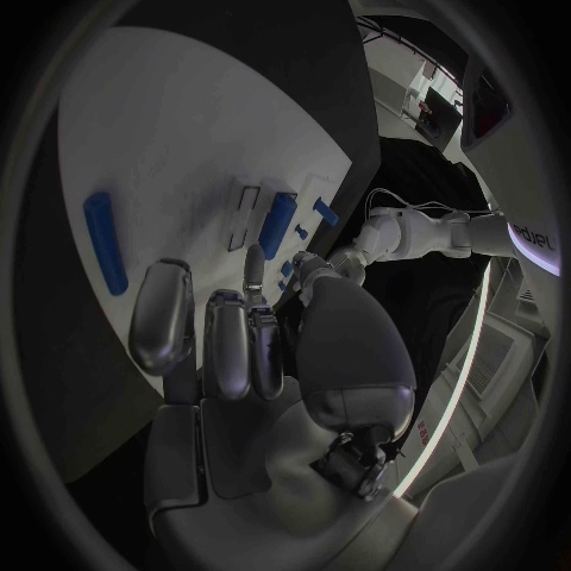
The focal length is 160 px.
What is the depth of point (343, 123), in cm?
16.9
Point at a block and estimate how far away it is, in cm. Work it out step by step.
Location: (276, 225)
Edge pixels: (265, 220), (286, 229)
Size in the image = √((286 - 265)² + (229 - 220)²) = 23 px
Actual size ≈ 2.2 cm
Depth = focal length · actual size / size in the image = 160 · 2.2 / 23 = 15.3 cm
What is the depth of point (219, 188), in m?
0.107
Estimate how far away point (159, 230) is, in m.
0.087
